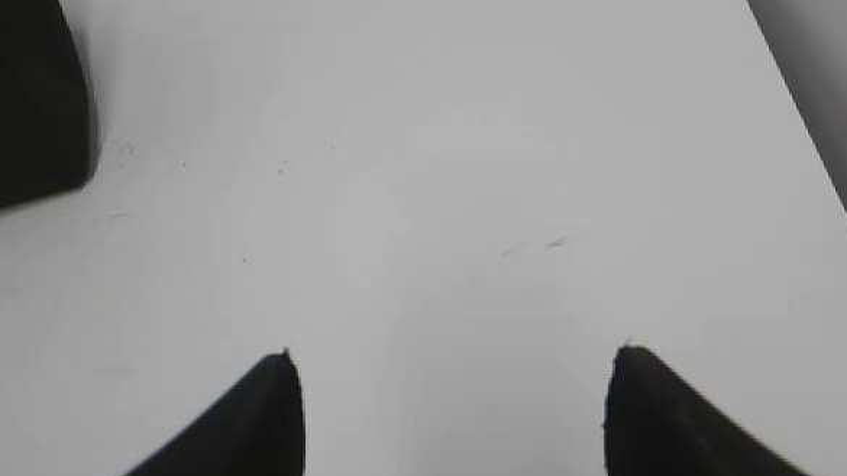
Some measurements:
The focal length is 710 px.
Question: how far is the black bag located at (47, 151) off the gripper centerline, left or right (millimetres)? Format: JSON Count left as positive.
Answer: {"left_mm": 218}

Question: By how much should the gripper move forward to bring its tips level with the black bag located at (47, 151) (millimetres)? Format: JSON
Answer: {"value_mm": 284}

